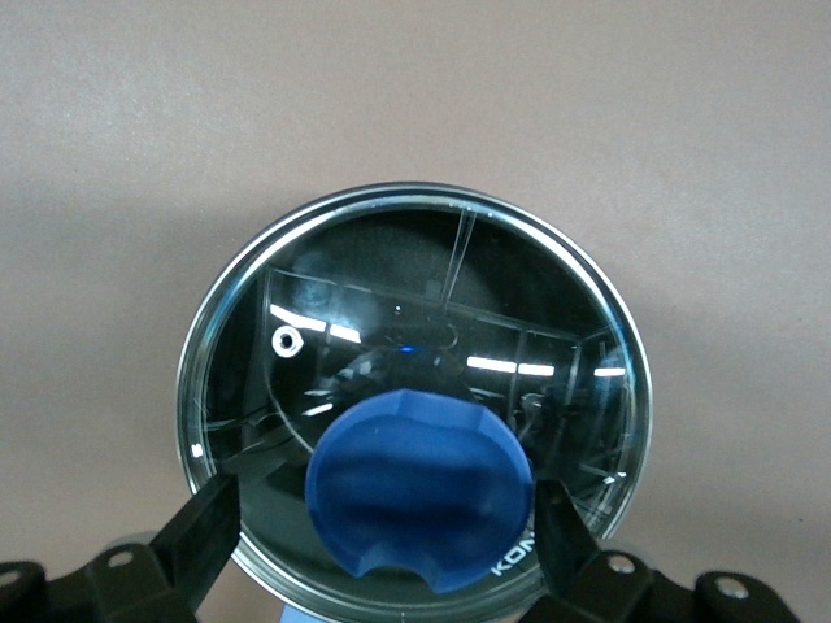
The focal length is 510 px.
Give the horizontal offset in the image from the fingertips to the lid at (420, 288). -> Right by 1.0cm
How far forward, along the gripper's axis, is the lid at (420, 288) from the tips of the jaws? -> 5.1cm
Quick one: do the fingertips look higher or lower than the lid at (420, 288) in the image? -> Lower
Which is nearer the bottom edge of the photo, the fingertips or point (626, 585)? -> Point (626, 585)
